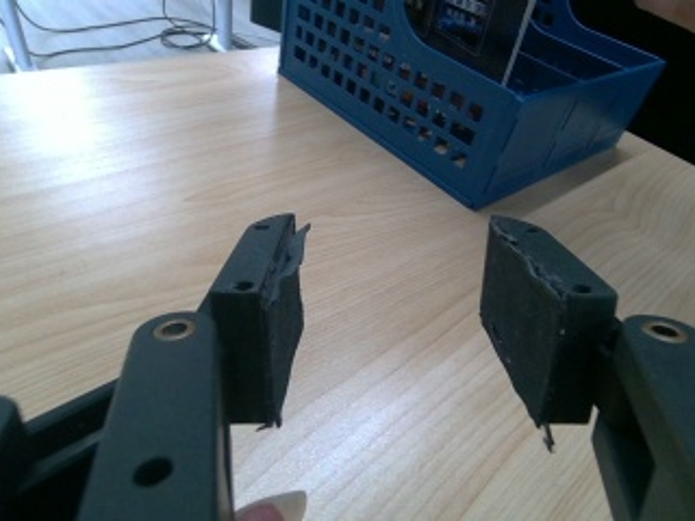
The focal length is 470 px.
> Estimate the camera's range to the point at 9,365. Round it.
It's 8 in away.
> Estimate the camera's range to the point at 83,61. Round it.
It's 66 in away.
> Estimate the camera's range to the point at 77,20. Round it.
It's 76 in away.
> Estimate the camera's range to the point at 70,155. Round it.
It's 12 in away.
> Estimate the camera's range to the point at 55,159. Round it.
It's 12 in away.
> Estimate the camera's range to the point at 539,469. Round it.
It's 8 in away.
